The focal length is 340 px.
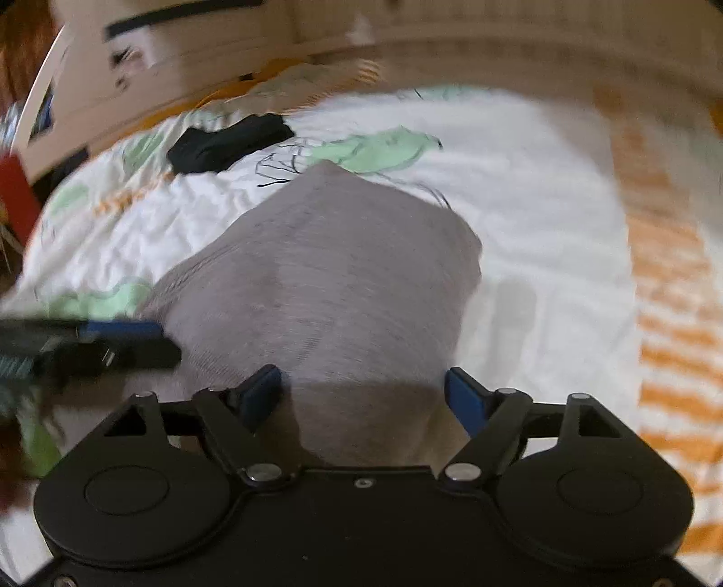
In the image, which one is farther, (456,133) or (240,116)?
(240,116)

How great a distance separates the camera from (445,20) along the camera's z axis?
2.844ft

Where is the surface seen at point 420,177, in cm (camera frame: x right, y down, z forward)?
(6.5, -14.2, 37.7)

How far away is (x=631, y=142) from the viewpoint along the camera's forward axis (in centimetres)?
40.8

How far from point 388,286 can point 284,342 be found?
1.93 inches

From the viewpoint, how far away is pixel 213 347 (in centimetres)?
14.6

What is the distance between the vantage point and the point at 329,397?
109mm

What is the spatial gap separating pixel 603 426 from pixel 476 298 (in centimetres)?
14.0

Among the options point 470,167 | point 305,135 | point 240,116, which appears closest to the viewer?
point 470,167

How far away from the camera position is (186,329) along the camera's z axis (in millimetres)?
165

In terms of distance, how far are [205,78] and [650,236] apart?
4.424 ft

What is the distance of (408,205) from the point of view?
0.542 ft

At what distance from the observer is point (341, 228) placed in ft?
0.580

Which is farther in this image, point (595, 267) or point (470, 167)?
point (470, 167)

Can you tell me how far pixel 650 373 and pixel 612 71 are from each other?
1.125 meters

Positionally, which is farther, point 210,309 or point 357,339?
point 210,309

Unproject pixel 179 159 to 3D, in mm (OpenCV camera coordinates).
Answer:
(-392, -291, 586)

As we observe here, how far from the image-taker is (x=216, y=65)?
95.9 centimetres

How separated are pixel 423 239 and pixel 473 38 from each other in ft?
3.832

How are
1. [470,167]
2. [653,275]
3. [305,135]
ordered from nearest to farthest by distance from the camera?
1. [653,275]
2. [470,167]
3. [305,135]

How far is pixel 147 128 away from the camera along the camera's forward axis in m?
0.767

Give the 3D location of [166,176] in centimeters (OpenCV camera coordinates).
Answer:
(-42.1, -25.7, 59.0)

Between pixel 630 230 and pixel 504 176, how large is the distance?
16.2 cm
